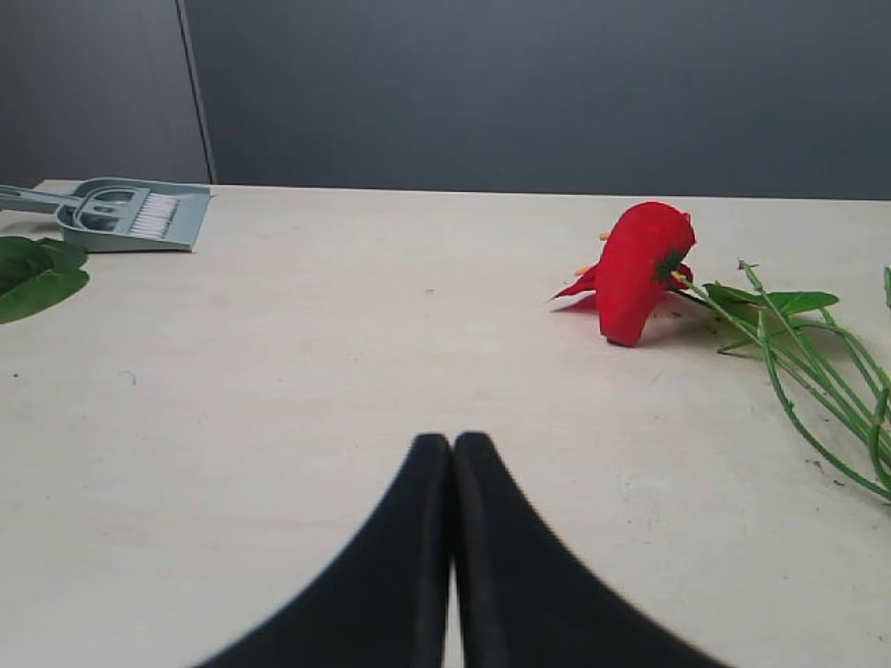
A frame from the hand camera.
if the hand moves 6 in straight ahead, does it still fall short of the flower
yes
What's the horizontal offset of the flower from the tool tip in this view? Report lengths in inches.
4.7 in right
